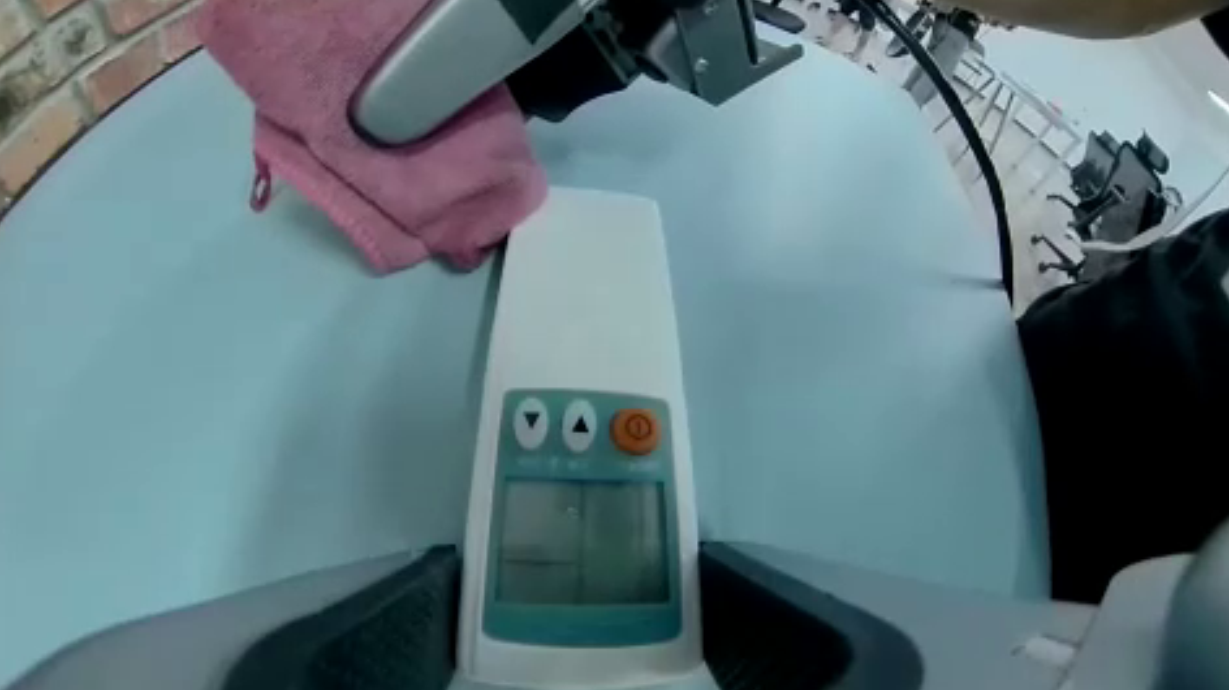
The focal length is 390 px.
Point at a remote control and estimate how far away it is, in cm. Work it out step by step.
Pixel: (574, 456)
Edge pixels: (475, 438), (688, 438)
Span in pixels = 688 - 475 = 213 px
Actual span ≈ 5.5 cm
Depth = focal length · actual span / span in pixels = 390 · 5.5 / 213 = 10.1 cm
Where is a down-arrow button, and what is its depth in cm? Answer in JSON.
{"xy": [529, 430], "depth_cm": 9.8}
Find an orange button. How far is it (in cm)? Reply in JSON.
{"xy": [631, 430], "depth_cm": 9.8}
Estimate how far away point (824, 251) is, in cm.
17.9
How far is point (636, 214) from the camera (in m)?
0.134
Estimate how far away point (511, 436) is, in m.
0.098
